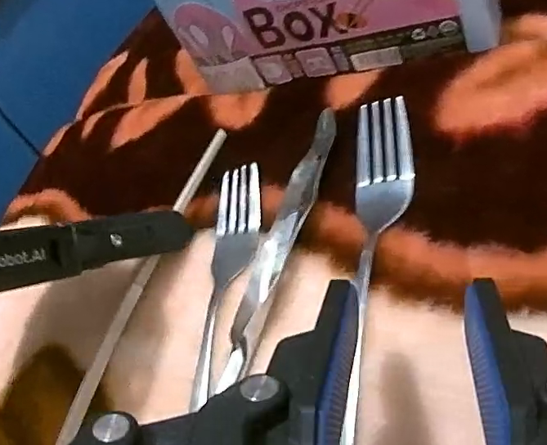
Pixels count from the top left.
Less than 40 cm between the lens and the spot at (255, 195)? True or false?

true

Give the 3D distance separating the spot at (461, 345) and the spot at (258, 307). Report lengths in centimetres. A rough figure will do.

8 cm

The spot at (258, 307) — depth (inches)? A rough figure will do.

7 in

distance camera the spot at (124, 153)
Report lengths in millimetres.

326 mm

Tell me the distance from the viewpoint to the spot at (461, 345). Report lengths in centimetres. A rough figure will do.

14 cm

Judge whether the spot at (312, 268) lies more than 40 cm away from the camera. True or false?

false

